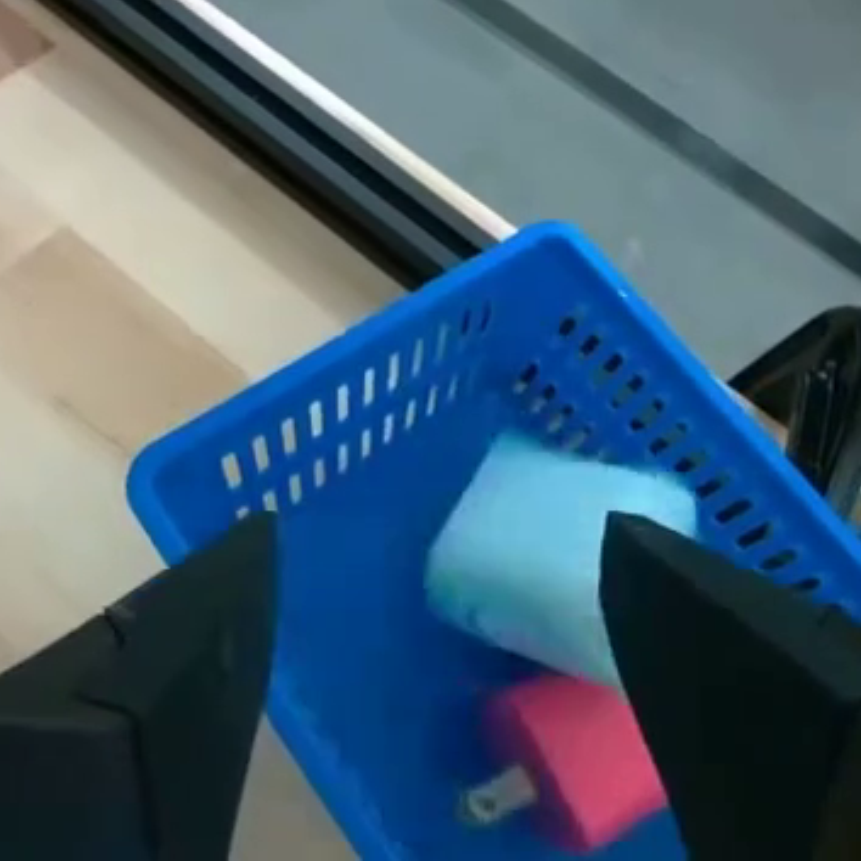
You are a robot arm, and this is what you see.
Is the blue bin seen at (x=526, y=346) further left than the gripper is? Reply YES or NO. NO
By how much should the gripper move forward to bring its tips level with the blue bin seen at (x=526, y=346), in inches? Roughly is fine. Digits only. 4
